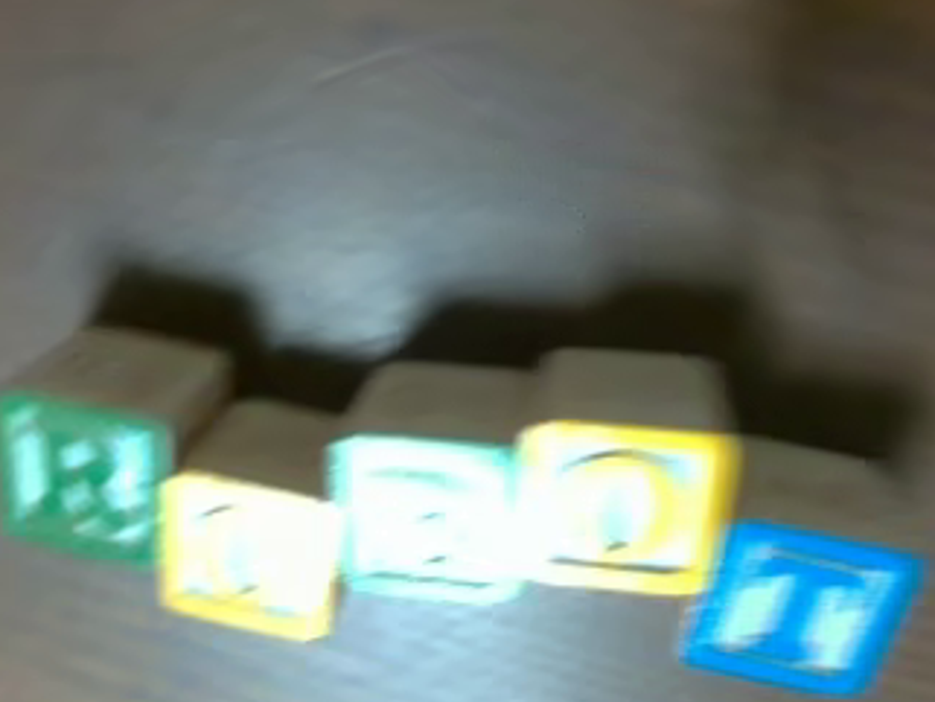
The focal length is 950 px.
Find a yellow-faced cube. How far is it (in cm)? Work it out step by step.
Pixel: (249, 517)
Edges: (245, 627), (261, 403)
Span in pixels = sqrt((261 - 245)**2 + (627 - 403)**2) = 225 px
Actual span ~ 4.1 cm
Depth = focal length * actual span / span in pixels = 950 * 4.1 / 225 = 17.3 cm
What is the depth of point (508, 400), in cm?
16.2
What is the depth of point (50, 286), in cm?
17.7
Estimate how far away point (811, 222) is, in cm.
15.2
